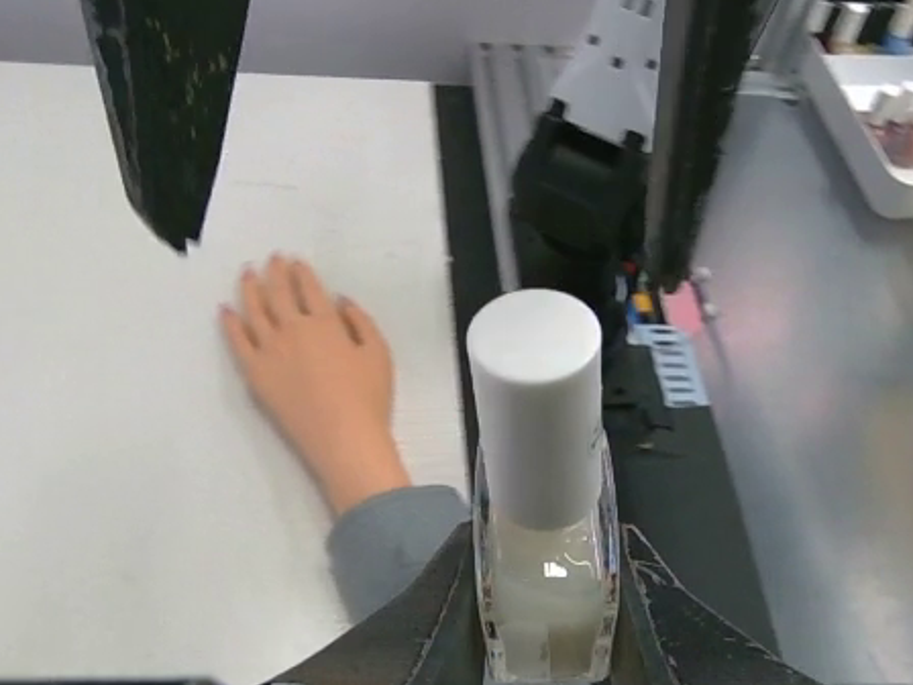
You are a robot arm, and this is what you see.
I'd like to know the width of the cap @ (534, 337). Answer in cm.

approx. 1.5 cm

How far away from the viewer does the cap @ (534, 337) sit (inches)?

approx. 3.7 in

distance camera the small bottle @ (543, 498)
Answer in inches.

approx. 4.2 in

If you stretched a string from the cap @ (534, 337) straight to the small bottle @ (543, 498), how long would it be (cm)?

approx. 2.4 cm

